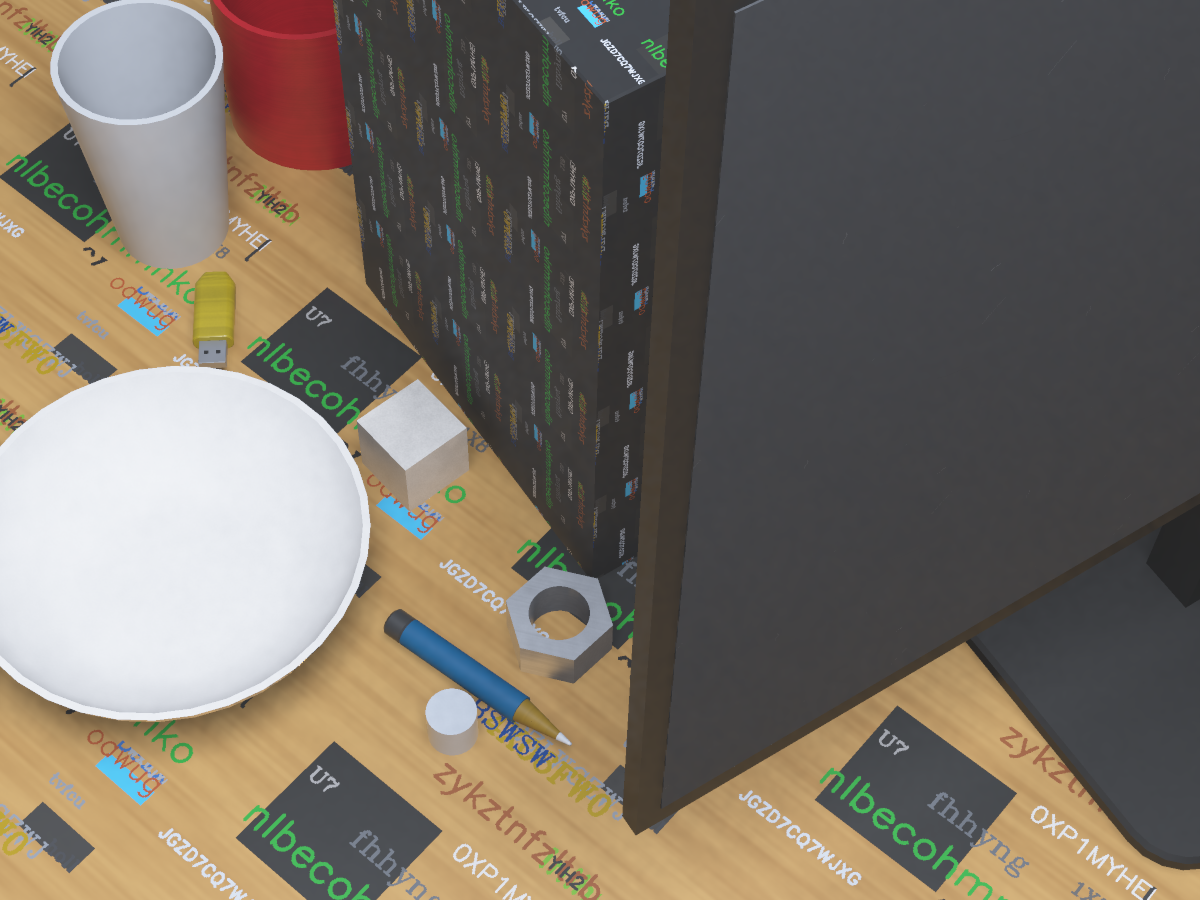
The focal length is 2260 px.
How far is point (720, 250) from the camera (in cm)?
48.0
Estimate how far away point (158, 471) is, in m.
0.953
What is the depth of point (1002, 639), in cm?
91.4
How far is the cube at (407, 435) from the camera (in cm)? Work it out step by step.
Physical size ≈ 4.4 cm
Edges: (384, 402), (443, 486)
Size in the image = √((443 - 384)² + (486 - 402)²) = 103 px
Depth = focal length · physical size / size in the image = 2260 · 4.4 / 103 = 96.5 cm
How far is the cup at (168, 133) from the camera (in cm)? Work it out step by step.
Physical size ≈ 6.2 cm
Edges: (76, 137), (225, 131)
Size in the image = √((225 - 76)² + (137 - 131)²) = 149 px
Depth = focal length · physical size / size in the image = 2260 · 6.2 / 149 = 94.0 cm
